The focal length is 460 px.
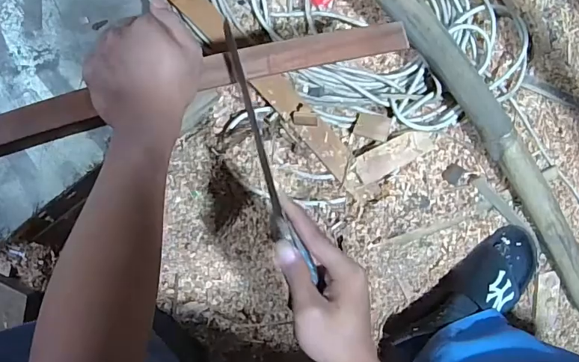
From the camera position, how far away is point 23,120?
380mm

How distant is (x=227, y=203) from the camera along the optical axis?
0.63 meters

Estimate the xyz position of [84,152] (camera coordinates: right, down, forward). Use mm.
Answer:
(-194, -29, 410)

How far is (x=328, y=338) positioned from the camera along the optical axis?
36.4cm

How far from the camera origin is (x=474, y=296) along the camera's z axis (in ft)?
1.96

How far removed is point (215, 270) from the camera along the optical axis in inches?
25.27

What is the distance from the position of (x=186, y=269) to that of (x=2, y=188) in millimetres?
307

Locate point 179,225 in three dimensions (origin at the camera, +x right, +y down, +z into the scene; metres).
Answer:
(-0.154, 0.063, 0.634)

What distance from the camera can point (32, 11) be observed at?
393 mm

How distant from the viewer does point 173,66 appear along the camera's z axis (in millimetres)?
364

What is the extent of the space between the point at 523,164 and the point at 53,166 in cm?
56.4

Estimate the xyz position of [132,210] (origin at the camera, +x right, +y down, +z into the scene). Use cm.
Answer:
(-10.5, 2.0, 29.8)

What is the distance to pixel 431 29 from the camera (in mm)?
515

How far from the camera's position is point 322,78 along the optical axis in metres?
0.61
